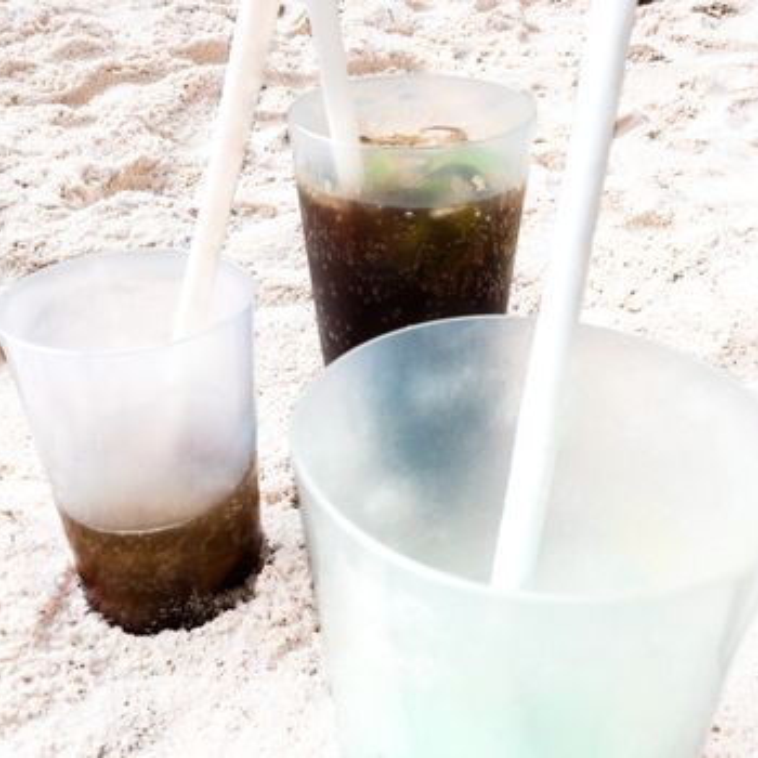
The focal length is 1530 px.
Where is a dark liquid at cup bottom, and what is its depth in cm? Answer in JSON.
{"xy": [406, 263], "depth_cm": 47.9}
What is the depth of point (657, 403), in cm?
36.2
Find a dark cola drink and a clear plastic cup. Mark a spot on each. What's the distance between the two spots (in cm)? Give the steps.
Dark cola drink: at (172, 564), depth ≈ 44.5 cm
Clear plastic cup: at (141, 432), depth ≈ 42.9 cm
Difference in the image plane ≈ 4.0 cm
Depth difference = 44.5 - 42.9 = 1.6 cm
Straight-line distance = √(difference in the image plane² + depth difference²) = √(4.0² + 1.6²) = 4.3 cm
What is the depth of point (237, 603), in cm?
46.2
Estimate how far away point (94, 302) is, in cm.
46.4
